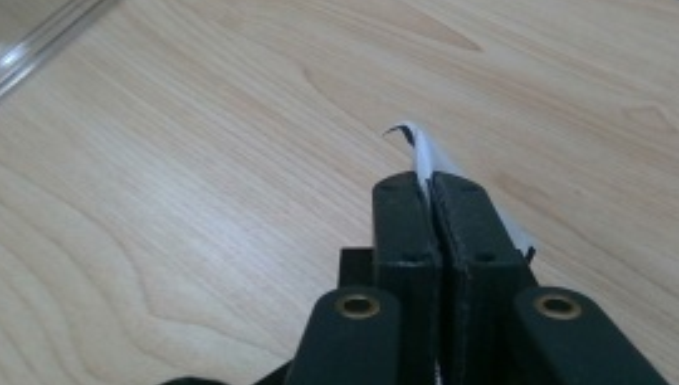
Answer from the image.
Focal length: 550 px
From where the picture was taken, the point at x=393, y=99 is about 0.219 metres away.
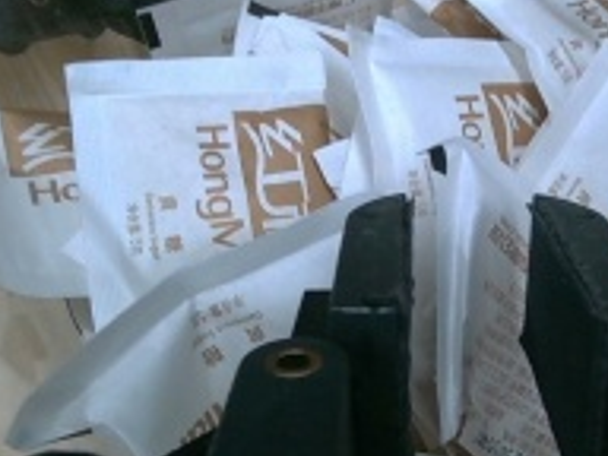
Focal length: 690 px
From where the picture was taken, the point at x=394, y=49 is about 0.139 metres away.
